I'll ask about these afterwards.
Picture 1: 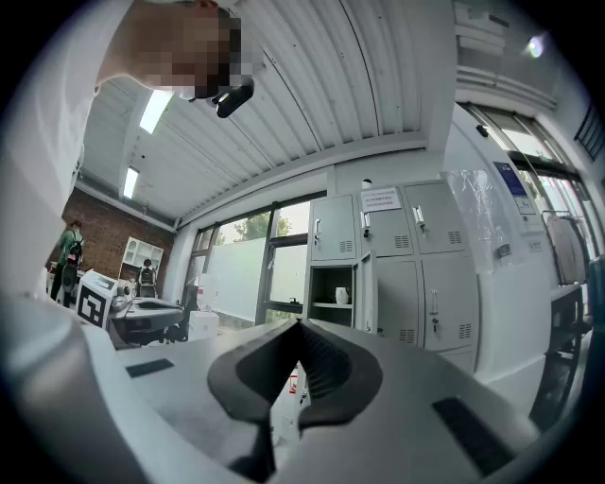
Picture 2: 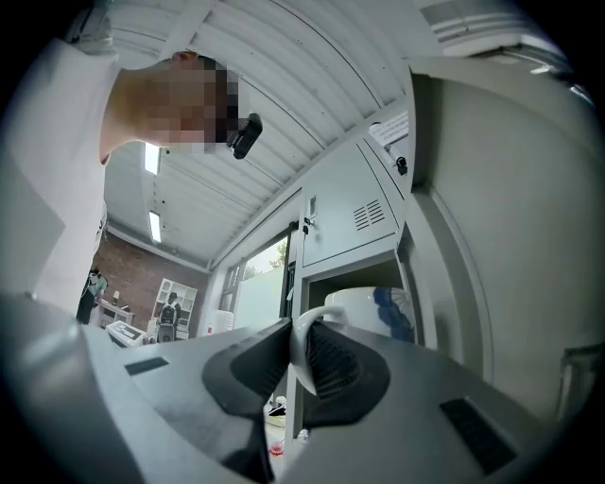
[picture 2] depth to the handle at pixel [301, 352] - 0.1 m
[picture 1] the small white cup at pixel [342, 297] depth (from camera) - 0.7 m
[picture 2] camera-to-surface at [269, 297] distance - 1.8 m
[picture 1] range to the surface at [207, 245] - 3.0 m
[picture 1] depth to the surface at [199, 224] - 3.3 m
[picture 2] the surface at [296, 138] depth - 1.4 m
